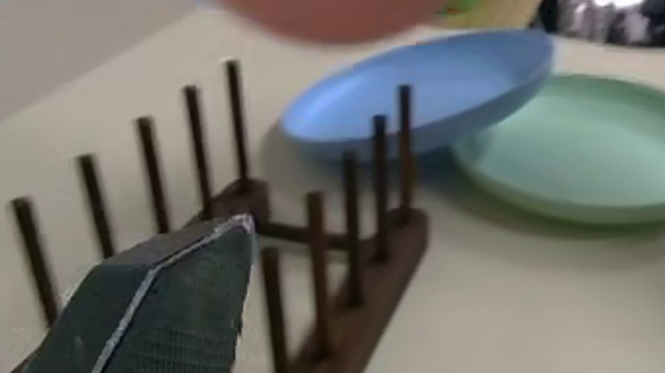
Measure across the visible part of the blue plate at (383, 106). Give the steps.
True size ≈ 16.9 cm
Edge pixels: (284, 129), (549, 68)
Size in the image = √((549 − 284)² + (129 − 68)²) = 272 px
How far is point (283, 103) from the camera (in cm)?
56.2
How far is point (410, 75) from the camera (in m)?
0.579
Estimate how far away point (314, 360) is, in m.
0.322
